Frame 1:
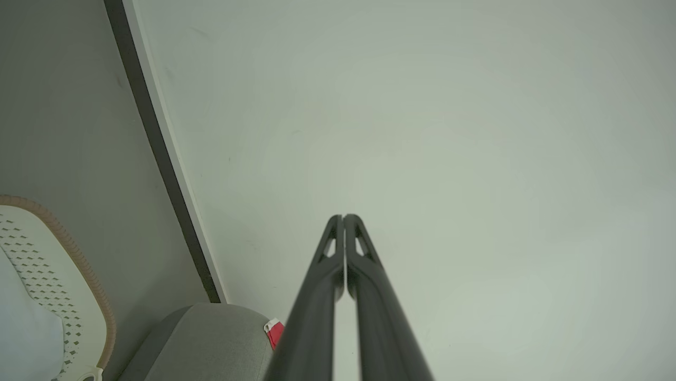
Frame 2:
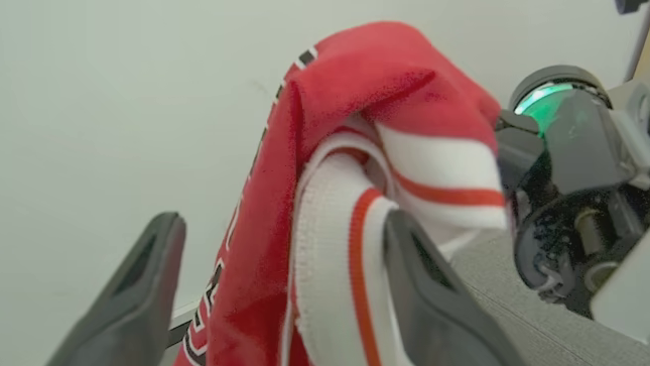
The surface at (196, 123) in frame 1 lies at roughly 0.618 m from the camera.
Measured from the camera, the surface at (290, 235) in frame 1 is 0.788 m away.
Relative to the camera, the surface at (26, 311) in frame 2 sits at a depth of 0.647 m.
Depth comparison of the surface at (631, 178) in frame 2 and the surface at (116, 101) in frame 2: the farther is the surface at (116, 101) in frame 2.
